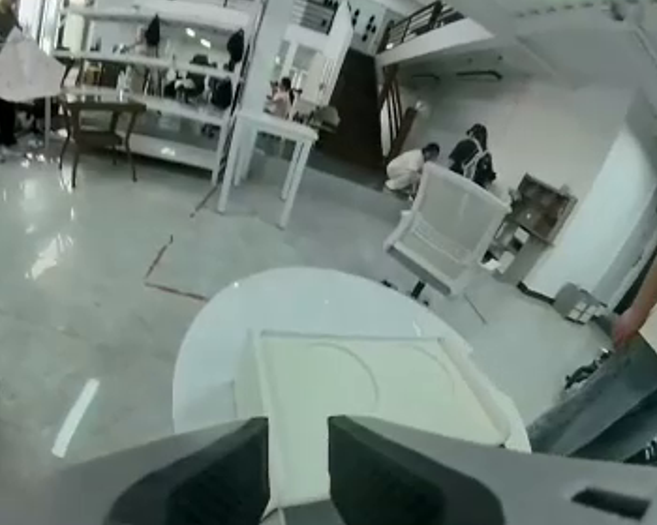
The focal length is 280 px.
The distance between the lens and the spot at pixel (430, 269) is 1.47 m.
The distance between the lens and the spot at pixel (226, 237) is 1.86 m.
The distance between the lens and the box at pixel (359, 368) is 0.26 m.
The distance between the lens and the spot at pixel (370, 332) is 0.46 m.
The distance between the lens and the spot at pixel (490, 143) is 4.28 m.
